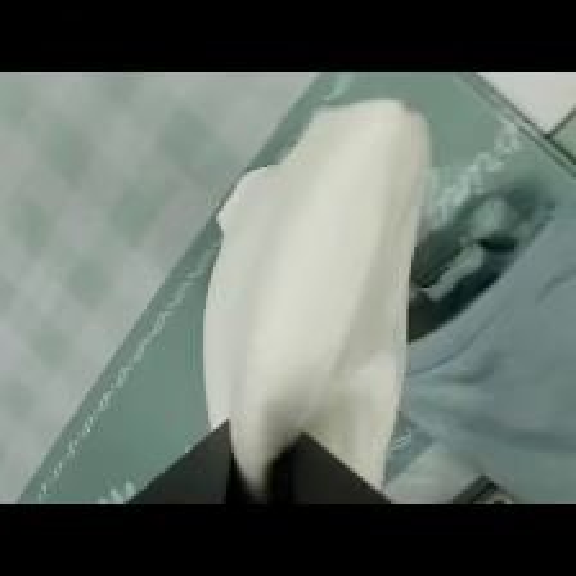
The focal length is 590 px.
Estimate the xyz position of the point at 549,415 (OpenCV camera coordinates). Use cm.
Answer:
(21.3, 6.7, 42.1)

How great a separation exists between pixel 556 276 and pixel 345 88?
0.673 ft

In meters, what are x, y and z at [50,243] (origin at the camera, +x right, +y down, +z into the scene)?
(-0.192, -0.075, 0.568)

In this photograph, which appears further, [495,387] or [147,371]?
[147,371]

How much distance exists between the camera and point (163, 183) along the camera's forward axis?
51.7cm

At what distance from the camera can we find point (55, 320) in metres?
0.58

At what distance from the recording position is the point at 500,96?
415 millimetres

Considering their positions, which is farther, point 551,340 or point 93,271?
point 93,271

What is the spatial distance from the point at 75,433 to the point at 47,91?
330 mm

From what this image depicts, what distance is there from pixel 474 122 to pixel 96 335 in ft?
1.24

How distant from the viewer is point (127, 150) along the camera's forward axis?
1.709ft

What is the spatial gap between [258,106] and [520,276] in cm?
23.8

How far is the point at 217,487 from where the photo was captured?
0.14m

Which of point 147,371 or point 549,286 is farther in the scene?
point 147,371

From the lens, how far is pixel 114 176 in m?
0.53

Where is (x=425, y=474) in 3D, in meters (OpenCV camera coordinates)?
(0.140, 0.122, 0.470)

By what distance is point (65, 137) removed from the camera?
53.7 centimetres

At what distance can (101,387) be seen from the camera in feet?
1.92

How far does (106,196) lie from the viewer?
0.54 meters

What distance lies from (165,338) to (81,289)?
0.322ft

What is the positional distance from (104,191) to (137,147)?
5.2 cm
